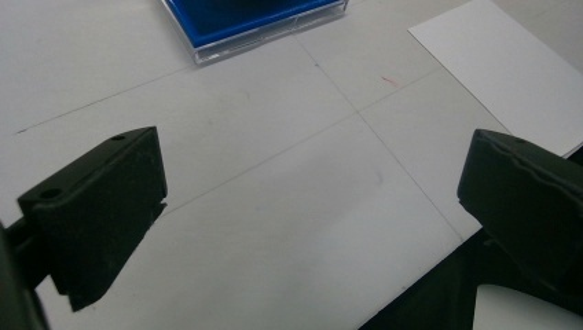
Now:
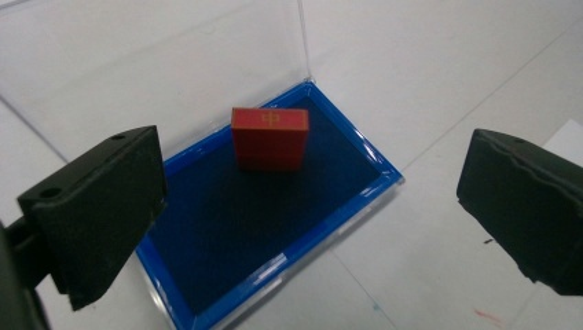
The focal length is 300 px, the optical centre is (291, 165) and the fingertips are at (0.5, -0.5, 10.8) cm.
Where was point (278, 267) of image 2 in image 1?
[256, 23]
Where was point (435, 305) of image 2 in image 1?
[356, 70]
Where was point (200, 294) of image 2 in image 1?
[204, 26]
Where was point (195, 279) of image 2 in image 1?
[203, 20]
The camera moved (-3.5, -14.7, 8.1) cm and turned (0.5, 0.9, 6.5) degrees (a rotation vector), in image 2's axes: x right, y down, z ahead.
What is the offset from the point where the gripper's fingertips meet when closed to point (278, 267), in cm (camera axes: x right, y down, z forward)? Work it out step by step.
In image 1: (256, 23)
Lens distortion: small
Without the rotation = (256, 23) rotated by (-0.5, -0.9, -6.5) degrees = (236, 31)
Parallax in y = 31 - 267 = -236 px
Pixels from centre = 31 - 165 = -134 px
Depth = (focal length · move down - pixels from centre · move ahead) / parallax = (300 · (-14.7) - (-134) · 8.1) / (-236) = (-4410 - (-1085.4)) / (-236) = -3324.6 / (-236) = 14.1 cm
Right of the camera = (x - centre x) · depth / focal length = (278 - 291) · 14.1 / 300 = -0.6 cm
Down from the camera = (y - centre y) · depth / focal length = (267 - 165) · 14.1 / 300 = 4.8 cm
From the fingertips = (right, down, depth) - fingertips = (-0.6, 4.8, 14.1) - (0.5, -0.5, 10.8) = (-1.1, 5.3, 3.3) cm
Would closing now pinch that exact spot? no
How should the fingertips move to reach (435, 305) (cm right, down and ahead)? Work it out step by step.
In image 1: (356, 70)
Lens distortion: small
Without the rotation = (356, 70) rotated by (-0.5, -0.9, -6.5) degrees = (340, 67)
Parallax in y = 67 - 305 = -238 px
Pixels from centre = 67 - 165 = -98 px
Depth = (focal length · move down - pixels from centre · move ahead) / parallax = (300 · (-14.7) - (-98) · 8.1) / (-238) = (-4410 - (-793.8)) / (-238) = -3616.2 / (-238) = 15.2 cm
Right of the camera = (x - centre x) · depth / focal length = (435 - 291) · 15.2 / 300 = 7.3 cm
Down from the camera = (y - centre y) · depth / focal length = (305 - 165) · 15.2 / 300 = 7.1 cm
From the fingertips = (right, down, depth) - fingertips = (7.3, 7.1, 15.2) - (0.5, -0.5, 10.8) = (6.8, 7.6, 4.4) cm
Would closing now pinch that exact spot? no
